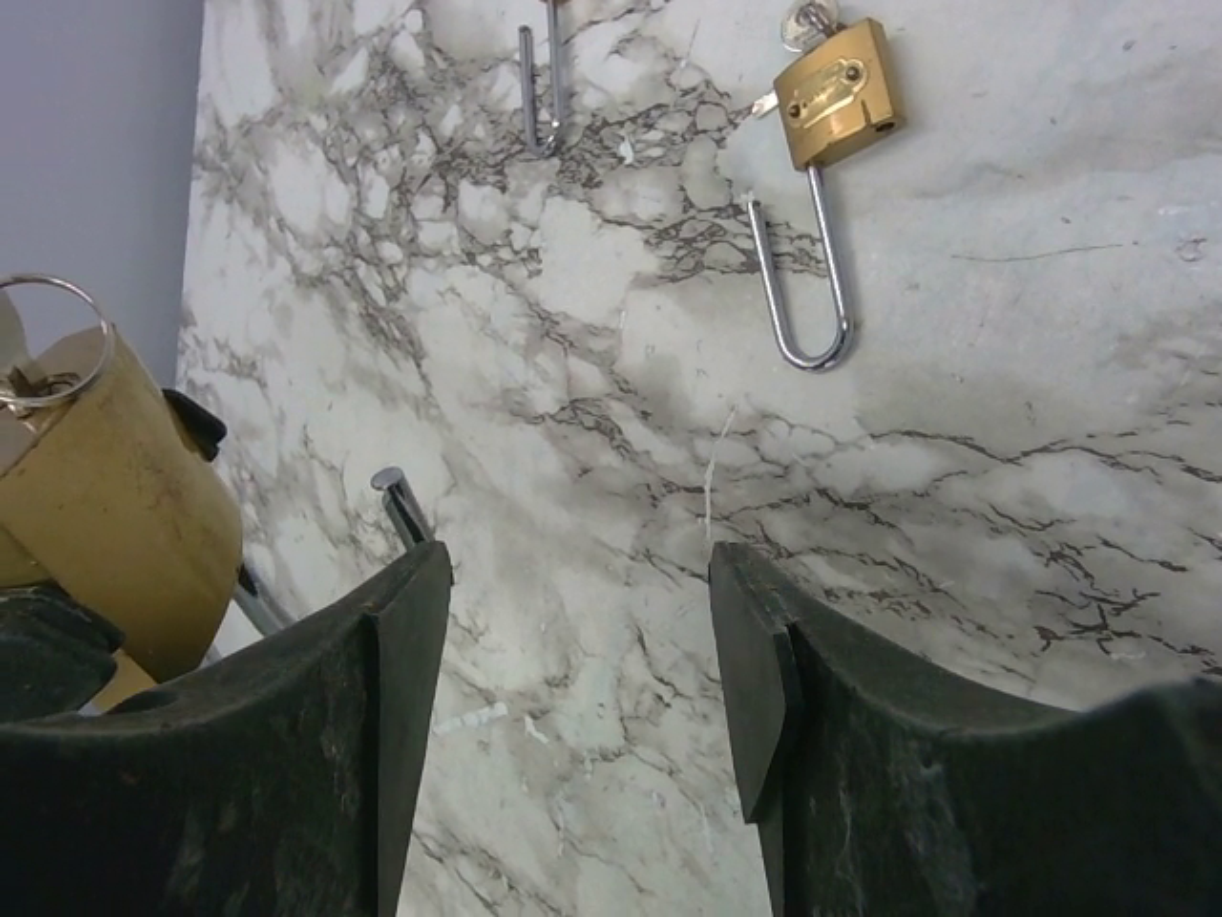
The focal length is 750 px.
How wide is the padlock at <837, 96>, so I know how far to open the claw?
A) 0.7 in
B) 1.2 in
B) 1.2 in
